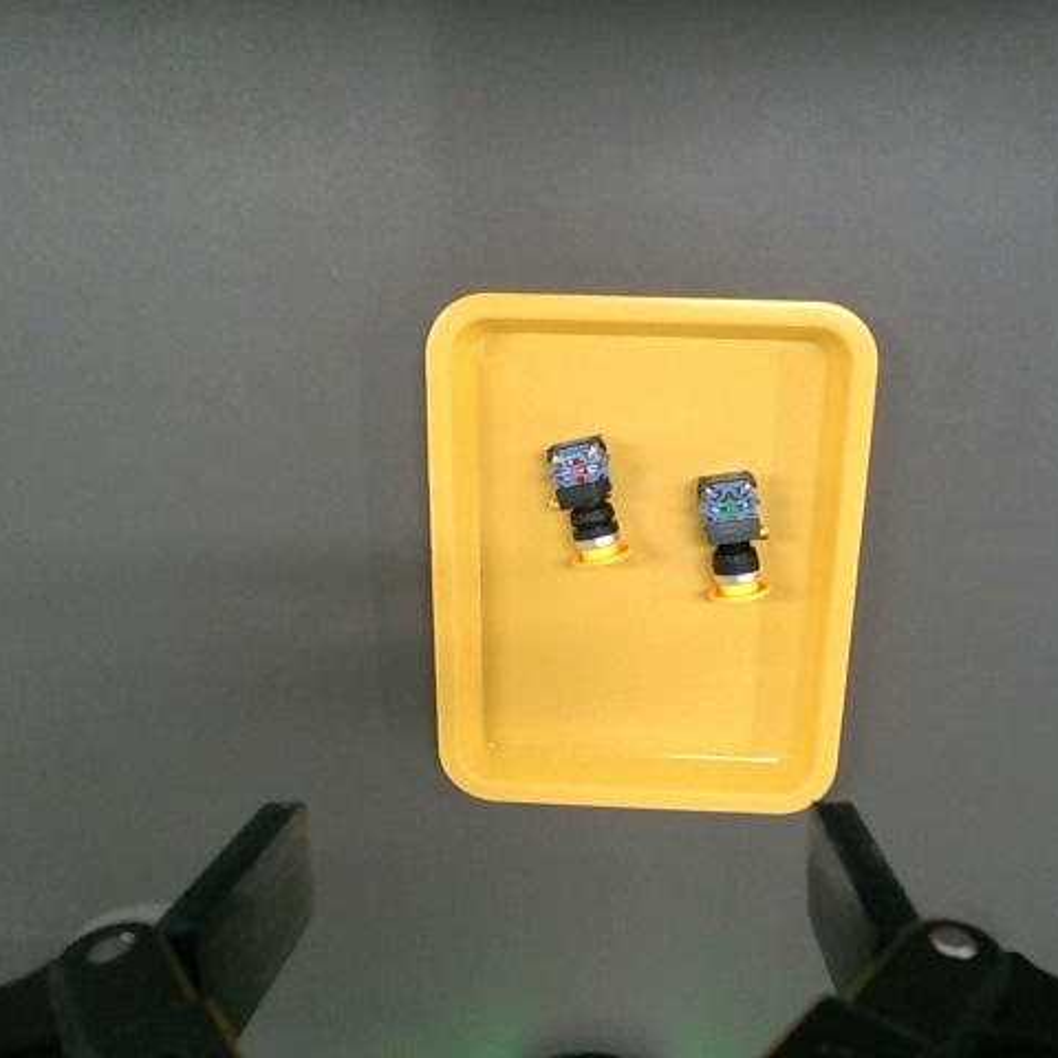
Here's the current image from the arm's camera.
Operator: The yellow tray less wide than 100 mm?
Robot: no
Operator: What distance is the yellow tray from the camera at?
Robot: 583 mm
